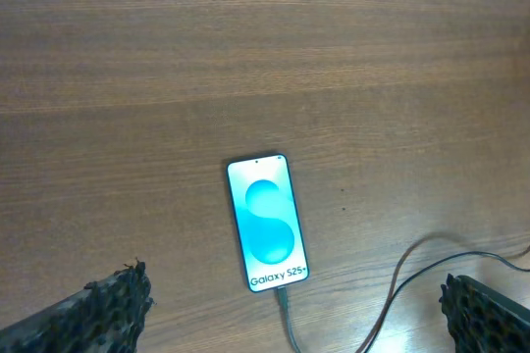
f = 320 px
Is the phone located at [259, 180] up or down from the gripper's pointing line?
Down.
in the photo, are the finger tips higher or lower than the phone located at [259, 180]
Lower.
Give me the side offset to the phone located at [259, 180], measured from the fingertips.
Left 2.1 in.
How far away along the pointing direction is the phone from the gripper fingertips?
10.8 in.
